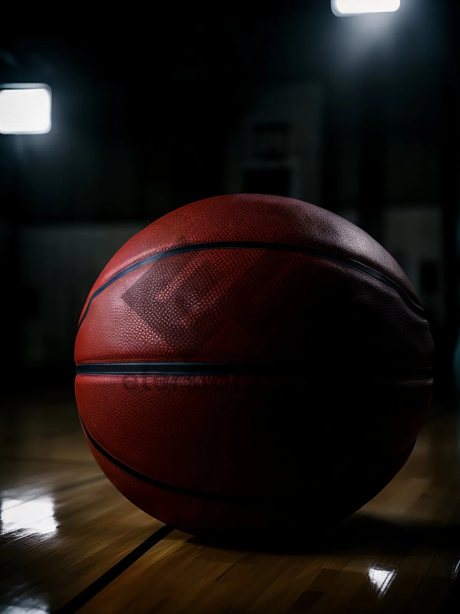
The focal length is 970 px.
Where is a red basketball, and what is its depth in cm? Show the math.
Location: (251, 366)
Edge pixels: (77, 385), (431, 346)
Size in the image = √((431 − 77)² + (385 − 346)²) = 356 px
True size ≈ 23.8 cm
Distance from the camera = focal length × true size / size in the image = 970 × 23.8 / 356 = 64.8 cm
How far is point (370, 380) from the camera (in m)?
0.653
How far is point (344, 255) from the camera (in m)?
0.671
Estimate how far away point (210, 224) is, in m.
0.680
